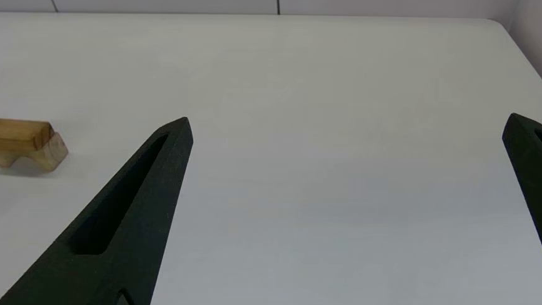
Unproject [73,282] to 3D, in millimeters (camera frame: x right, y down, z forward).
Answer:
(-34, 23, 74)

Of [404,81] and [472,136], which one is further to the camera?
[404,81]

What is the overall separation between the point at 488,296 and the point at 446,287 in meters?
0.030

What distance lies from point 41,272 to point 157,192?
0.030m

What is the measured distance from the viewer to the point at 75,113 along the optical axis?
49.7cm

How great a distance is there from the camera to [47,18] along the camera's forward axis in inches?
28.83

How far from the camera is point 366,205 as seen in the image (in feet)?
1.162

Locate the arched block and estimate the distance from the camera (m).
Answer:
(35, 154), 0.402 m

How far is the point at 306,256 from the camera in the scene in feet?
1.049

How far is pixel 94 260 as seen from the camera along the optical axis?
0.078 meters

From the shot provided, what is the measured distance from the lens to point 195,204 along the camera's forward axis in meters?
0.371

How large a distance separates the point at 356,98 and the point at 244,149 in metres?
0.158

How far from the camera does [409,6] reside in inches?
24.80

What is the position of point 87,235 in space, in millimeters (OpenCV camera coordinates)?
(-37, 17, 87)

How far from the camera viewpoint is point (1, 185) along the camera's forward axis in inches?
16.10

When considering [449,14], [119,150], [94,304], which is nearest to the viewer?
[94,304]

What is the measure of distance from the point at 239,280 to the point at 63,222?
16.9 cm

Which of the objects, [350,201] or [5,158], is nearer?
[350,201]
